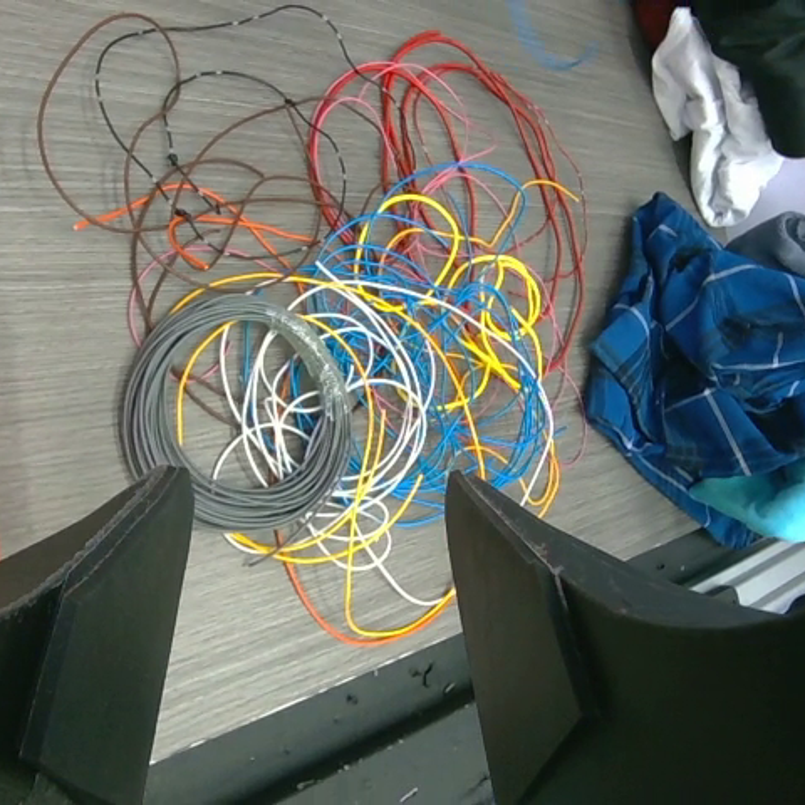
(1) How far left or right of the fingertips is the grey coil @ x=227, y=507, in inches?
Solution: About 1.9 inches left, I think.
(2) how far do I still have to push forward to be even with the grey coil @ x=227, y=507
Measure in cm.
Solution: About 8.6 centimetres, forward only.
